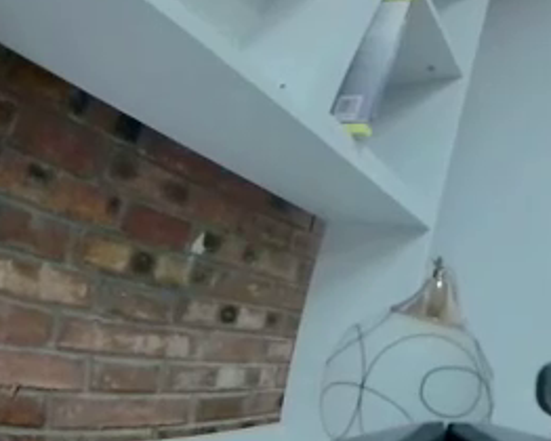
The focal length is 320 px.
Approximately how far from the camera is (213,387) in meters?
0.586

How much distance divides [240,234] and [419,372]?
0.492 meters

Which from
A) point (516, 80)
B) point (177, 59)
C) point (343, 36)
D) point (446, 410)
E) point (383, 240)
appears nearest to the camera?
point (446, 410)

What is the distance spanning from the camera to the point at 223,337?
60.3cm

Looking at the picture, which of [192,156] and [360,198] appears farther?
[192,156]

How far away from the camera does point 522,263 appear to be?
0.572m

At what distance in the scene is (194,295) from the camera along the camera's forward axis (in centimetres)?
57.2

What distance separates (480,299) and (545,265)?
0.598 feet

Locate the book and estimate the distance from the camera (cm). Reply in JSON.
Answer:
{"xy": [373, 55], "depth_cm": 36.6}

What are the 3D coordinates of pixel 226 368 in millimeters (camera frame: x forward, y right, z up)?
(602, -108, -269)

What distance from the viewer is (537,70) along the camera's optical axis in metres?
0.718

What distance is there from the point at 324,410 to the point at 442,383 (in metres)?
0.086

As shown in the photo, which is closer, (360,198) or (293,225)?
(360,198)

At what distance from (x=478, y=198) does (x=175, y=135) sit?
0.706 meters

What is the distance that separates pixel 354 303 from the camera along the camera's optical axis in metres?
0.545

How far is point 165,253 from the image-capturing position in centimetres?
54.5

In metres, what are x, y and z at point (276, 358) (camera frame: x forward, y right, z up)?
(0.668, -0.013, -0.287)

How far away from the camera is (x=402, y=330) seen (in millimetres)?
182
